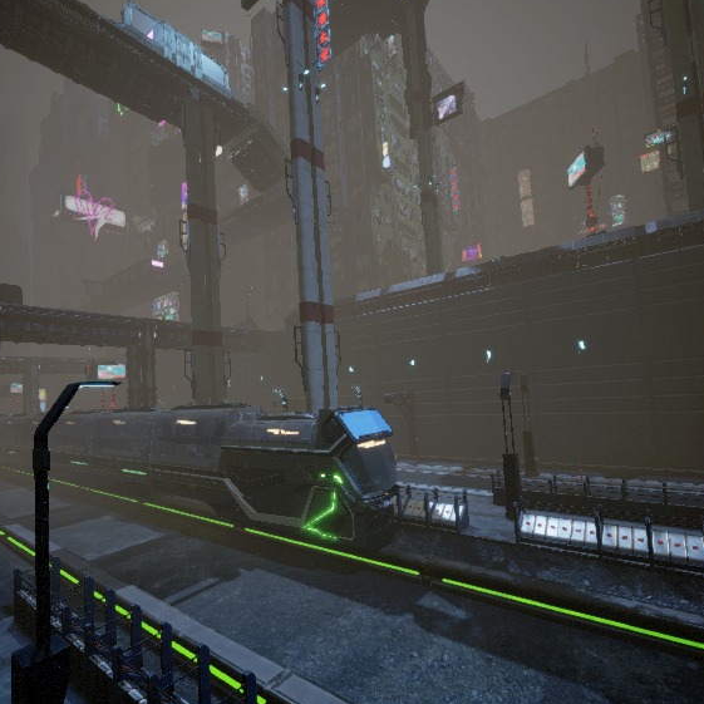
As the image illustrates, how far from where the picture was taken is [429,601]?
11.8 metres

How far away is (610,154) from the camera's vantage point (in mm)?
76329

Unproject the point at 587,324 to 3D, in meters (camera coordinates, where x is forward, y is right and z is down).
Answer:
(25.00, 14.35, -1.65)

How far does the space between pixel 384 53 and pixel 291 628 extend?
215 feet

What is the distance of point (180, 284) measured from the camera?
2366 inches

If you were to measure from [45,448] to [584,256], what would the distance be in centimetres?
2893

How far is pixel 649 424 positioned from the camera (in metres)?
23.0

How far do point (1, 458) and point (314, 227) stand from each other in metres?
42.1

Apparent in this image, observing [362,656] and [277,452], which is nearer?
[362,656]

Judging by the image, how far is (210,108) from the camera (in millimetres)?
30583

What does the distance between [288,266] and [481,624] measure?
52215mm

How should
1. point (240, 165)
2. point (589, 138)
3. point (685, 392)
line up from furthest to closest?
1. point (589, 138)
2. point (240, 165)
3. point (685, 392)

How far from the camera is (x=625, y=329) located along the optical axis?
24.1m

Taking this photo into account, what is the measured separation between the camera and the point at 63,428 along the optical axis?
31.0 metres

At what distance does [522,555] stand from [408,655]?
5411mm

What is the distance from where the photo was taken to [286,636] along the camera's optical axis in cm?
1040

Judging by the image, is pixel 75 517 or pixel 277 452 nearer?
pixel 277 452

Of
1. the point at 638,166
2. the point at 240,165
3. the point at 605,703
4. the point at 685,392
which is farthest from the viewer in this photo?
the point at 638,166

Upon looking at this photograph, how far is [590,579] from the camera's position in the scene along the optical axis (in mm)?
11591

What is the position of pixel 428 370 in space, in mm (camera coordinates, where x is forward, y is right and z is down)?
(31428, 5905, 1509)

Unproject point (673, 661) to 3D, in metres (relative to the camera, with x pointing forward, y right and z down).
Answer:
(8.87, 7.10, 6.87)

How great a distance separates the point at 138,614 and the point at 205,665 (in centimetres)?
240

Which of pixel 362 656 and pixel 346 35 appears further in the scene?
pixel 346 35
